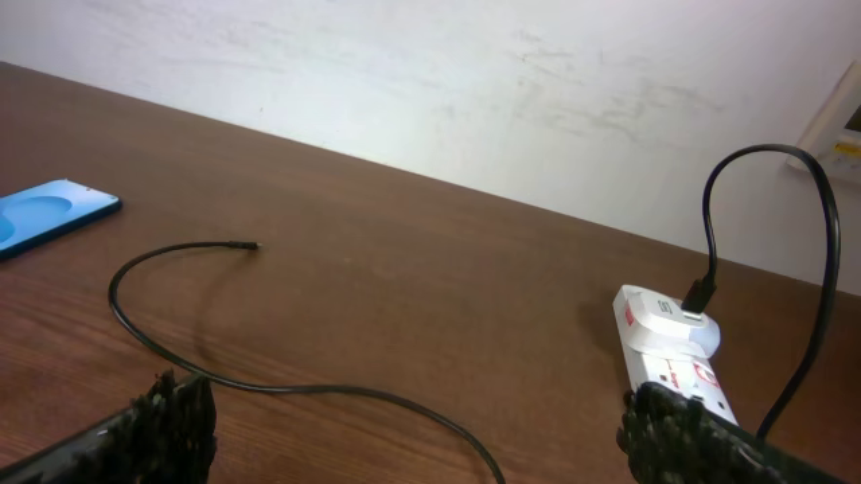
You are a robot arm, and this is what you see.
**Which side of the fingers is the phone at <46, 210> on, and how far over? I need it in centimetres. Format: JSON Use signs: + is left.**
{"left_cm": 33.3}

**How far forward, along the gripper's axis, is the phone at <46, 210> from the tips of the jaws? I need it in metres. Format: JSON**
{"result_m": 0.279}

